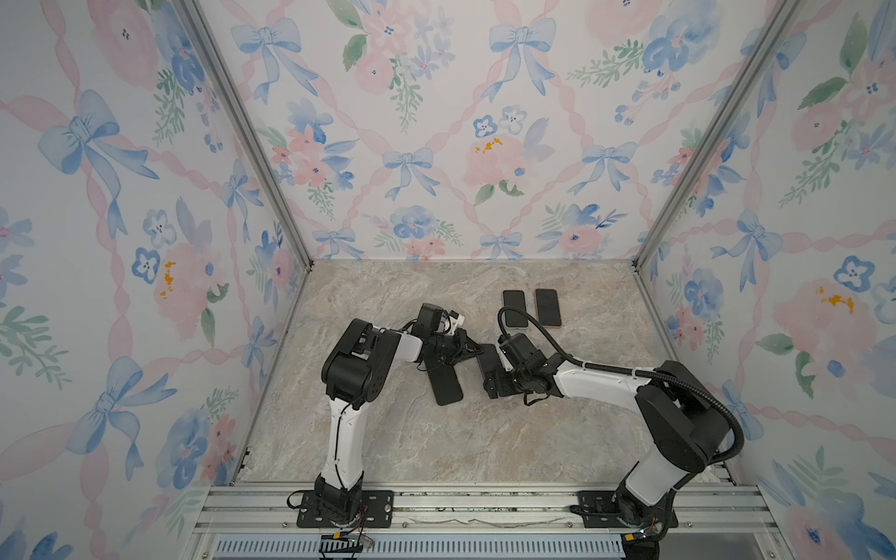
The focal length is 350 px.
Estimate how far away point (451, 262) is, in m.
1.23
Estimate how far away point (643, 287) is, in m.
1.22
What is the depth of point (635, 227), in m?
1.17
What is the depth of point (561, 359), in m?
0.68
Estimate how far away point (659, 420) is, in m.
0.47
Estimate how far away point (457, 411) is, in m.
0.90
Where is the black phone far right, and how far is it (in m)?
(548, 314), 1.086 m
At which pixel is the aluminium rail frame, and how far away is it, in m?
(745, 509), 0.775 m
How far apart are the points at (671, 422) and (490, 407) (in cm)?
49.6
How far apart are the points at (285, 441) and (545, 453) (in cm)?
63.2
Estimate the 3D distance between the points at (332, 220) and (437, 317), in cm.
52.6
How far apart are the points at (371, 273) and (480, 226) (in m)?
0.41
